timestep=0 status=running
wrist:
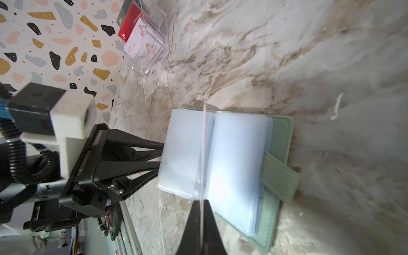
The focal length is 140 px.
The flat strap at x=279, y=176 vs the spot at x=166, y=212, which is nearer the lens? the flat strap at x=279, y=176
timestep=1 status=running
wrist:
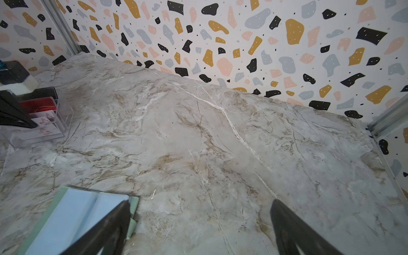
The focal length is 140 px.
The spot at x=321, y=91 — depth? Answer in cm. roughly 44.3 centimeters
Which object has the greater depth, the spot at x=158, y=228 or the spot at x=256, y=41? the spot at x=256, y=41
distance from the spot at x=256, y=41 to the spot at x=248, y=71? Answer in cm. roughly 8.7 centimeters
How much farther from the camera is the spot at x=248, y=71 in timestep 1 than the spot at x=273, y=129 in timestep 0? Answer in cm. 35.7 centimeters
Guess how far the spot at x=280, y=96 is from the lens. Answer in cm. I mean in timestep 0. roughly 12.6 centimeters
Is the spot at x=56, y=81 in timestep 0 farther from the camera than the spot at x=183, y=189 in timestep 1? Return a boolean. true
